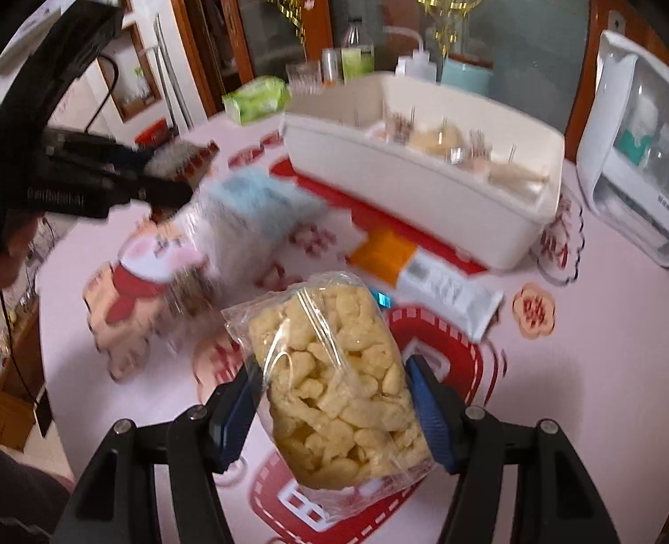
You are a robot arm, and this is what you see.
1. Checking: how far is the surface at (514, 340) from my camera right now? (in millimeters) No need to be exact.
186 millimetres
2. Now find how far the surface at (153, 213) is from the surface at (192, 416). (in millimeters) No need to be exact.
130 millimetres
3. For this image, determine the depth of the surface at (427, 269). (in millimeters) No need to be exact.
211 millimetres
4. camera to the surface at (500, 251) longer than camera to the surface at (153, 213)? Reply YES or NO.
YES
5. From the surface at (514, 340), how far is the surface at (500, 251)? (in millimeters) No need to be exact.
76 millimetres
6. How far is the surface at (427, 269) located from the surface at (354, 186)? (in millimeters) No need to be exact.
127 millimetres
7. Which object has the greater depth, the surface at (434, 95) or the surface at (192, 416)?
The surface at (434, 95)
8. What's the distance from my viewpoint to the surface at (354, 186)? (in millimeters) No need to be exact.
282 millimetres
